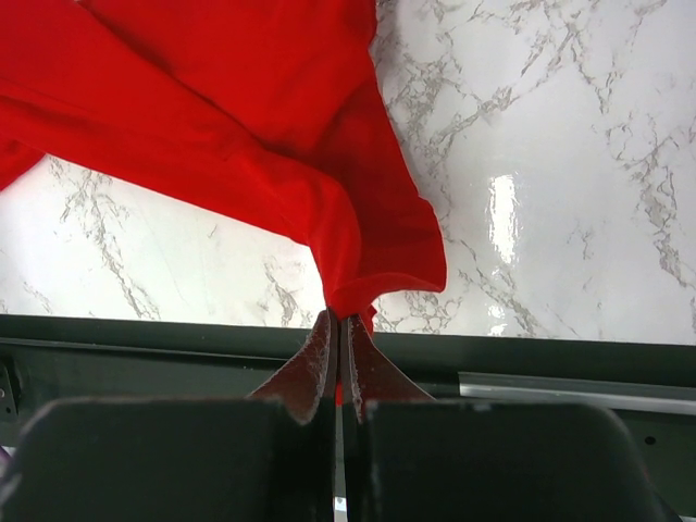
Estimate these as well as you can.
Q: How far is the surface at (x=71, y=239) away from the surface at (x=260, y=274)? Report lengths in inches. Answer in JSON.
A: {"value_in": 7.3}
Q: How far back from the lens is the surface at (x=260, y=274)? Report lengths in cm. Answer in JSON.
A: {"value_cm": 33.9}
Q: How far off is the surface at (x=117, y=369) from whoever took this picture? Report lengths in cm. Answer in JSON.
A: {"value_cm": 39.6}
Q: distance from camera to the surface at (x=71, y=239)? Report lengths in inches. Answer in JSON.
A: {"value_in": 14.9}
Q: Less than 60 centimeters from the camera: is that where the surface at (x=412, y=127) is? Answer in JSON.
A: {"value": true}
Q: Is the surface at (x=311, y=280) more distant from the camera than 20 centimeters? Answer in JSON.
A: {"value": true}
